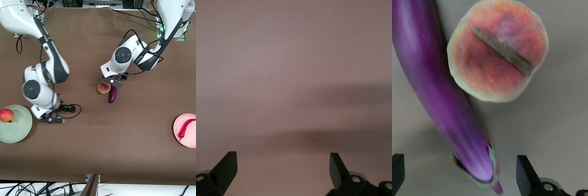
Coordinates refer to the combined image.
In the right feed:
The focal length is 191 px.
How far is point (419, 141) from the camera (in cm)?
20.8
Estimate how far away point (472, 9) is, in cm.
14.4
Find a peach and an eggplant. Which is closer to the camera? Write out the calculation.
Peach: at (497, 55), depth: about 13.8 cm
Eggplant: at (432, 80), depth: about 16.4 cm
Compare the depths: 13.8 < 16.4
Closer to the camera: peach
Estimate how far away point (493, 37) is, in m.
0.136
